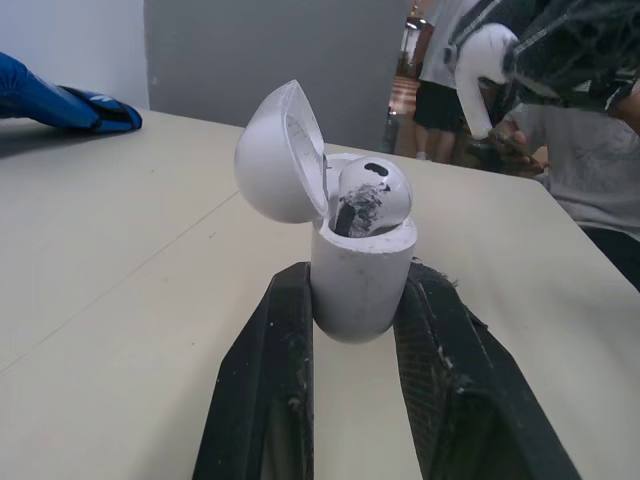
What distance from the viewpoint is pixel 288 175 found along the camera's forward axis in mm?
66

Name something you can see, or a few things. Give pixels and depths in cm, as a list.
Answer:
- open earbud case (363, 285): 7.2 cm

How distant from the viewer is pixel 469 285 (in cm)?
30.6

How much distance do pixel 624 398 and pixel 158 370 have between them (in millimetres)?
255

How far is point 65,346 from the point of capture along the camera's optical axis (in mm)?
202

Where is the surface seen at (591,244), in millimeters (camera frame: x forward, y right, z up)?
(434, 301, -5)

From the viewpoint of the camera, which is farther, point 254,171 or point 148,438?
point 148,438

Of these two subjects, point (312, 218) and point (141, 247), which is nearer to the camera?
point (312, 218)

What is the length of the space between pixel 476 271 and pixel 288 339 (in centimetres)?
29.6

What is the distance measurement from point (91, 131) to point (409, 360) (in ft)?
1.856

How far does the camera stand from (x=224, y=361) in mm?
65

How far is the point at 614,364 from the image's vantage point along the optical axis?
24.6cm

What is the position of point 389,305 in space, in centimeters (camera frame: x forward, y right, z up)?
(7.7, 1.3, -1.3)

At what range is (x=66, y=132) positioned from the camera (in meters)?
0.520

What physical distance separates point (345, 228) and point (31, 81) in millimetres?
465

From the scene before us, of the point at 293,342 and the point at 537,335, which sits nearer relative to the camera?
the point at 293,342

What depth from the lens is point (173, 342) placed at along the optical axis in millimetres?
214

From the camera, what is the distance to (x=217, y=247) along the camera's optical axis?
30.9 centimetres
